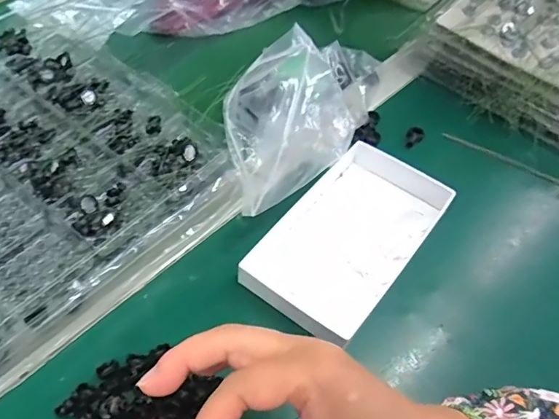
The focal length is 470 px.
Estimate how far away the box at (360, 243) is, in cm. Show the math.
Opposite edges: (399, 160), (286, 317)
True span ≈ 16.0 cm
Span in pixels = √((399 - 286)² + (317 - 160)²) = 193 px
Distance from the camera = focal length · true span / span in pixels = 470 · 16.0 / 193 = 39.0 cm
